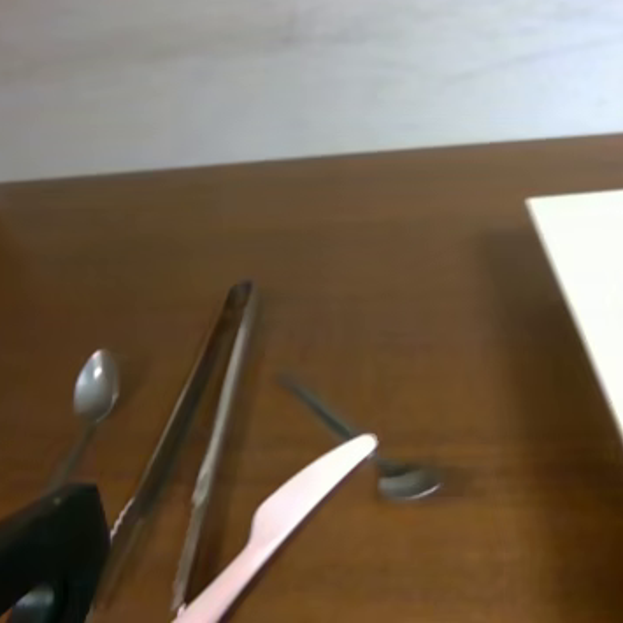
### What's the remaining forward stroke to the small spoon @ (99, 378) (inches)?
Around 8.6 inches.

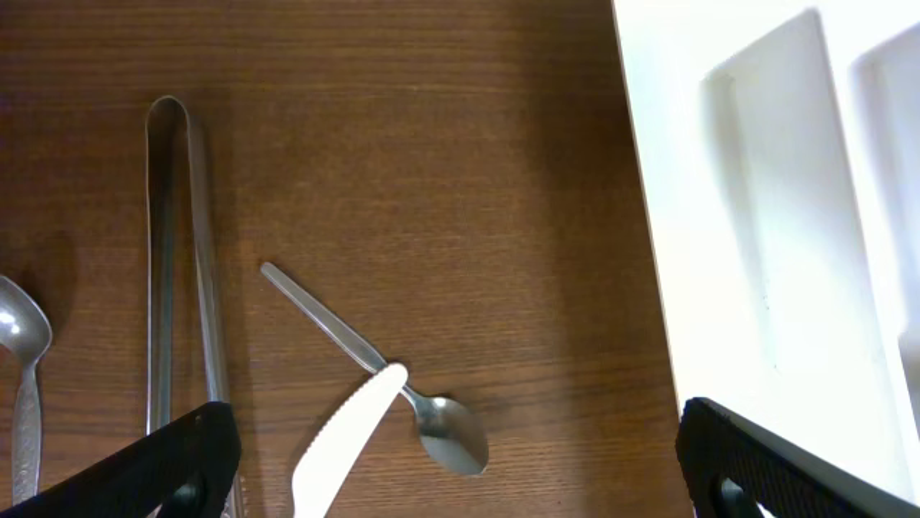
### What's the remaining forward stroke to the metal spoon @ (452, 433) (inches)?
Around 3.4 inches.

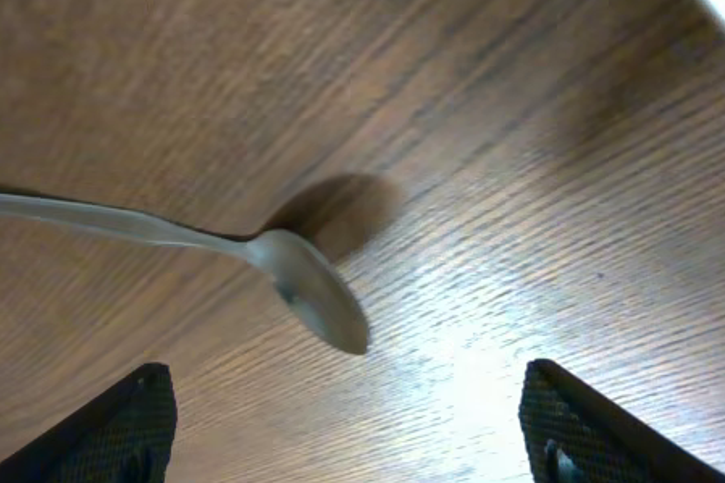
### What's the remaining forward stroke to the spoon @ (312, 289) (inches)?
Around 1.3 inches.

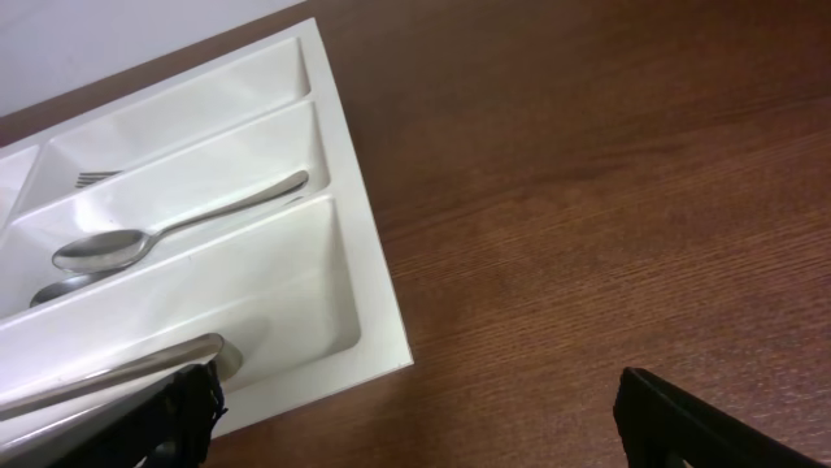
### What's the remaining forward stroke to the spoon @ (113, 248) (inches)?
Around 7.9 inches.

